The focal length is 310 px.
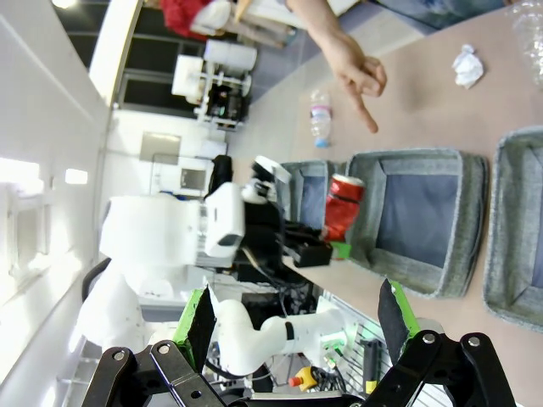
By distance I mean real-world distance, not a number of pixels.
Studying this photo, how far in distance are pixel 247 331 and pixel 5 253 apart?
7.124 feet

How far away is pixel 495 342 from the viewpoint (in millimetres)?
339

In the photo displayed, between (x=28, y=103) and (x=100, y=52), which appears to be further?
(x=100, y=52)

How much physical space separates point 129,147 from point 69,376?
386.9 centimetres

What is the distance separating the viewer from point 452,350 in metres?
0.087

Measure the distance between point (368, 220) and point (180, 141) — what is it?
5.163 m

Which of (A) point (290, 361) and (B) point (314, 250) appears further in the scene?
(A) point (290, 361)

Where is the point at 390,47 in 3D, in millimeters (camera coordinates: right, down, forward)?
(833, -1117, 1822)

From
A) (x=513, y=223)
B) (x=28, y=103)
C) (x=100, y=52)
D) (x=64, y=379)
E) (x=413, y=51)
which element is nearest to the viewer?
(x=513, y=223)

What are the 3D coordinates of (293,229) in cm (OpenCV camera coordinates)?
(3.6, 2.9, 46.0)

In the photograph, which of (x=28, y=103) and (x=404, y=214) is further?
(x=28, y=103)

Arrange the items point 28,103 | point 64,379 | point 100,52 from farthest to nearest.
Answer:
point 100,52 → point 64,379 → point 28,103

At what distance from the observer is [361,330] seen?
0.843m

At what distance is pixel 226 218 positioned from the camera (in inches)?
14.02

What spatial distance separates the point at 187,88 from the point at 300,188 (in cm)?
402.8

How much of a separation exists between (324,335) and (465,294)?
56.4 centimetres

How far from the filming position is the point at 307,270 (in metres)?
0.914

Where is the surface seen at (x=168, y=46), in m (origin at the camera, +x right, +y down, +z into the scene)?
(-1.748, -2.835, 4.692)

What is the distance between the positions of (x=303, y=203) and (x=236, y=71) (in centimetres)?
424.1

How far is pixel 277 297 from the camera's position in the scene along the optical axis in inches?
117.05

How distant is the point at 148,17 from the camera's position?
14.065 feet

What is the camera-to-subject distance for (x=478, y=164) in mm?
377

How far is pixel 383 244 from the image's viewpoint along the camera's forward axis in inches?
23.95
